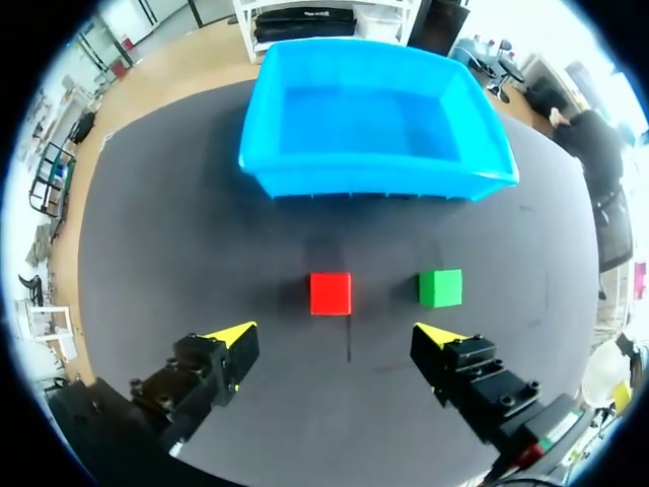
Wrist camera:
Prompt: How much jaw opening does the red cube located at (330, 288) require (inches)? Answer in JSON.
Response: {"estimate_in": 1.1}

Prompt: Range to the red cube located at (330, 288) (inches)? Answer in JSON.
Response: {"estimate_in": 6.0}

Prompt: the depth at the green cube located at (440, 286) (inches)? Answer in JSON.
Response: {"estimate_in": 6.1}

